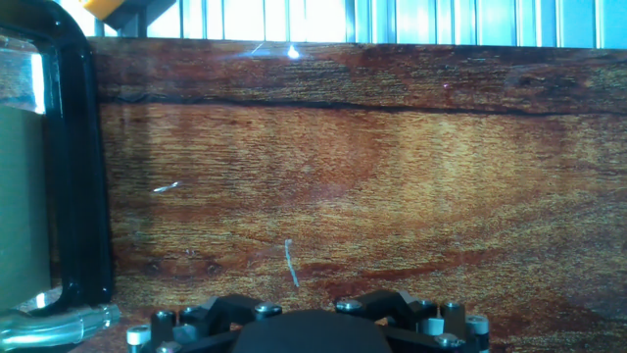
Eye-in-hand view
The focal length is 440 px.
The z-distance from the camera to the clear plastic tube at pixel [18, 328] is 25.8 cm.
